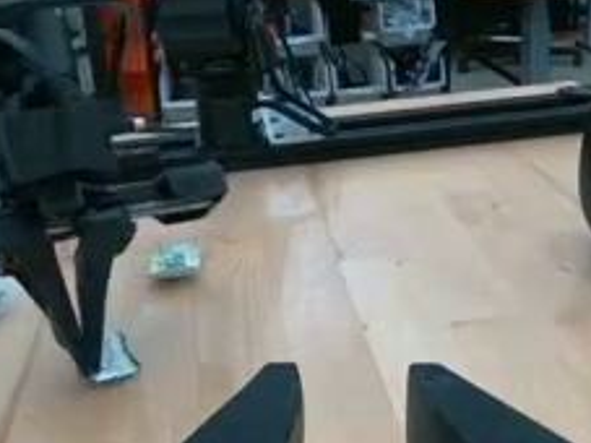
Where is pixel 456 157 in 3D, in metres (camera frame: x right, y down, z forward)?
(0.137, -0.054, 0.730)

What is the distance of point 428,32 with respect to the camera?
246.5cm

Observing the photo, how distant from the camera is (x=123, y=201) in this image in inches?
17.50

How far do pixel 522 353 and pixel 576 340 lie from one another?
0.033 meters

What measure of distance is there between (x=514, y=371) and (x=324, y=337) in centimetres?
10.4

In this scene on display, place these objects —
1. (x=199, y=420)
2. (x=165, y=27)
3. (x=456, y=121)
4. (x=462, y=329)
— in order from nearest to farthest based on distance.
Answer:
(x=199, y=420)
(x=462, y=329)
(x=165, y=27)
(x=456, y=121)

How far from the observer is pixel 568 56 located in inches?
147.49

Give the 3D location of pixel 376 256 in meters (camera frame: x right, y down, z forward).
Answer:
(0.053, 0.023, 0.557)

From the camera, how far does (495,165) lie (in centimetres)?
70.7

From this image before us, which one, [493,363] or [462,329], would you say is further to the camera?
[462,329]

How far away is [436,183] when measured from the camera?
679mm

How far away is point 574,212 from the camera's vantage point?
1.966 ft

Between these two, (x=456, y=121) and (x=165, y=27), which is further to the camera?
(x=456, y=121)

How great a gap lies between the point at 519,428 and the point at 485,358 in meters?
0.362

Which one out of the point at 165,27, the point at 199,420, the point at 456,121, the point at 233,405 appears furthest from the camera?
the point at 456,121

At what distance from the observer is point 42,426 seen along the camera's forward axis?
16.00 inches

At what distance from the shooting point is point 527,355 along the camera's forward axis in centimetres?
43.5

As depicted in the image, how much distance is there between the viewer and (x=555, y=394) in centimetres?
40.2

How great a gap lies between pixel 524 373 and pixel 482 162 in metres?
0.324

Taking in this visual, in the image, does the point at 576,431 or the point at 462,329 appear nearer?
the point at 576,431

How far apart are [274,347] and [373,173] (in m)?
0.285

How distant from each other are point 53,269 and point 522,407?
23.8 cm

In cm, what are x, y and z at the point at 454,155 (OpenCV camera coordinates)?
(13.6, -5.7, 73.8)
